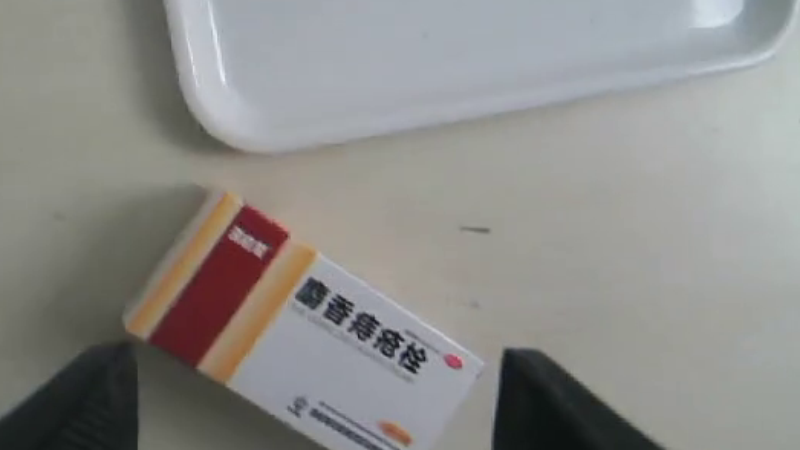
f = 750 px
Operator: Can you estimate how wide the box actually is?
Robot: 0.056m
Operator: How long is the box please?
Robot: 0.121m
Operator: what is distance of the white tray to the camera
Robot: 0.289m
